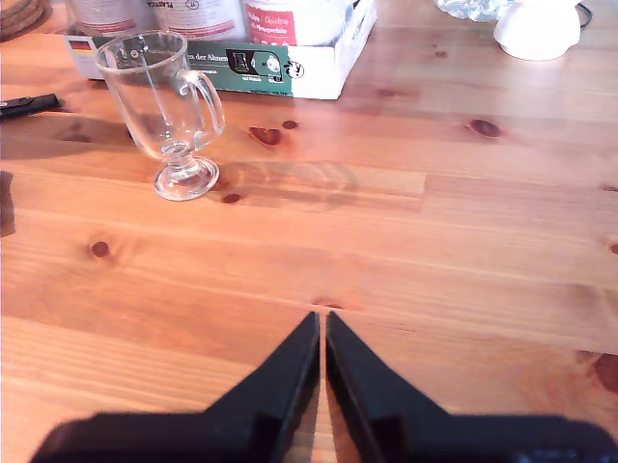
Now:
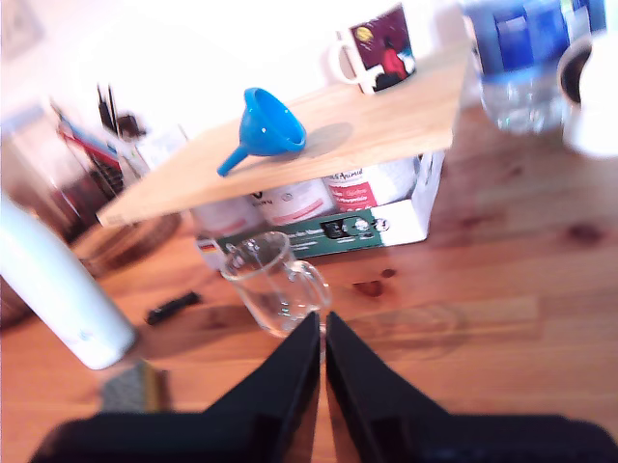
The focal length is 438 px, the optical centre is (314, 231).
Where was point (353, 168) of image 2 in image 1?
out of view
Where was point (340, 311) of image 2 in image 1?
[229, 151]
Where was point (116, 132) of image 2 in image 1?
out of view
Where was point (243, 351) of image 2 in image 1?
[109, 171]
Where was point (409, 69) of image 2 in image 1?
out of view
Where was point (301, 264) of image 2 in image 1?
[197, 76]
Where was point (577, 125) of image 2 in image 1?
[512, 22]
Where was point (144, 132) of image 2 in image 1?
out of view
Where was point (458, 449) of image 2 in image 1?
on the gripper
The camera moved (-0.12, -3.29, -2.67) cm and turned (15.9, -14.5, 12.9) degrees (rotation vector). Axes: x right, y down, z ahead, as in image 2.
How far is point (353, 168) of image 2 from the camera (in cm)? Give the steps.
In image 1: out of view, so can't triangulate
Estimated depth ≈ 40.8 cm
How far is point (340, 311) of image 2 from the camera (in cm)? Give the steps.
In image 1: (229, 151)
Lens distortion: small
Without the rotation = (229, 151) rotated by (-15.9, 14.5, -12.9) degrees = (339, 282)
Shift in y = 282 - 311 = -29 px
Pixels from centre = 282 - 231 = 51 px
Depth = (focal length × move down - pixels from centre × move ahead) / shift = (438 × (-3.29) - 51 × (-2.67)) / (-29) = (-1441.02 - (-136.17)) / (-29) = -1304.85 / (-29) = 45.0 cm
